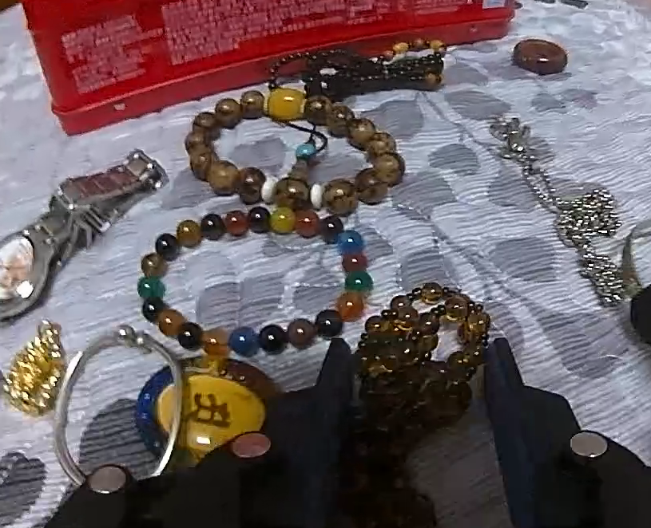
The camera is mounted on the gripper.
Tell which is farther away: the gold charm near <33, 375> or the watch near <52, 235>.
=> Looks like the watch.
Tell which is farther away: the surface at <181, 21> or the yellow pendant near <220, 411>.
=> Looks like the surface at <181, 21>.
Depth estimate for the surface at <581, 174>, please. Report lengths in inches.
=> It's 6.7 inches away.
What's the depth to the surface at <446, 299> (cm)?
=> About 13.2 centimetres.
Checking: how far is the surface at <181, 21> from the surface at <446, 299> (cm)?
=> Roughly 15.1 centimetres in a straight line.
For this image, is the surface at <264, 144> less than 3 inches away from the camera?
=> no
